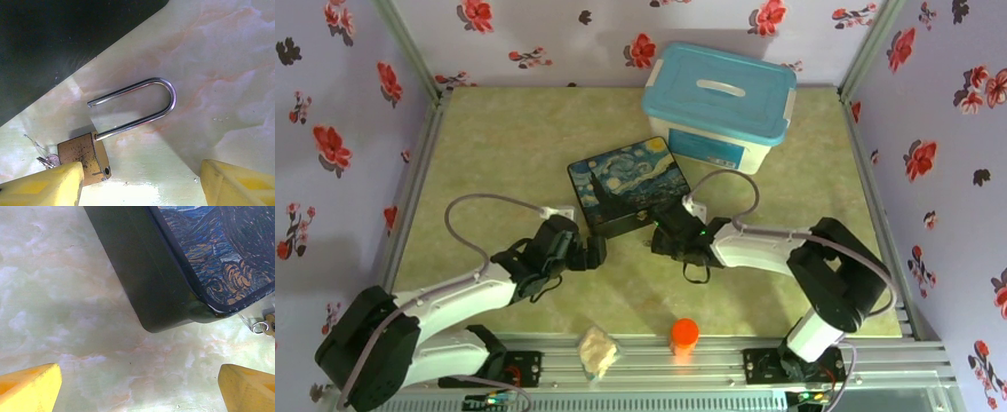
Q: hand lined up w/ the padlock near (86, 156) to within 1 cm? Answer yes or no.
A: no
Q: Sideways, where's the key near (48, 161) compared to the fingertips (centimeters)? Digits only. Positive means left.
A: +6.5
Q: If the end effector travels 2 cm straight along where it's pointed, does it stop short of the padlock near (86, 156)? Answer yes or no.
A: no
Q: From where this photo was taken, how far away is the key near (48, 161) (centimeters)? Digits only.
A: 11.6
